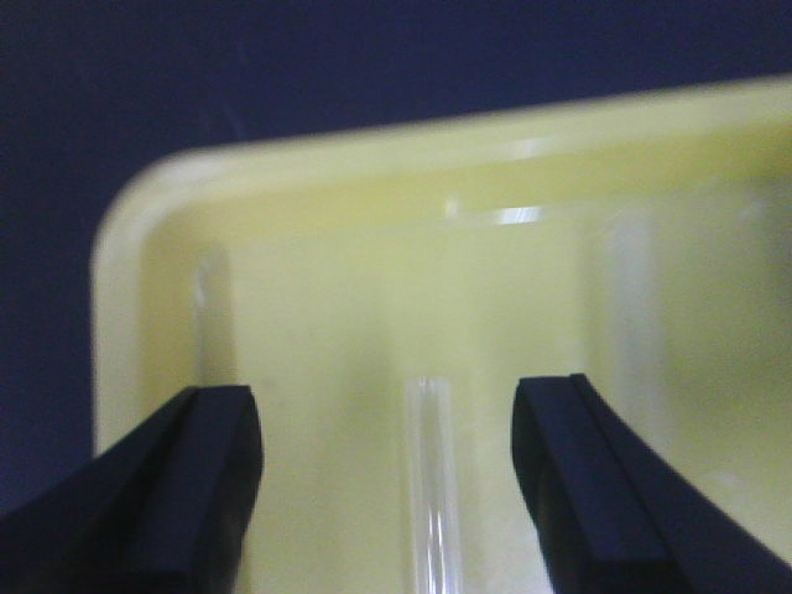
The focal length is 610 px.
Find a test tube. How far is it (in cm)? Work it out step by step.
Location: (430, 444)
Opposite edges: (411, 487), (454, 484)
Size in the image = √((454 − 411)² + (487 − 484)²) = 43 px
True size ≈ 1.5 cm
Depth = focal length × true size ÷ size in the image = 610 × 1.5 ÷ 43 = 21.3 cm
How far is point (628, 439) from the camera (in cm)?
8.7
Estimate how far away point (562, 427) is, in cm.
9.1
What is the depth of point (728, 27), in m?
0.27
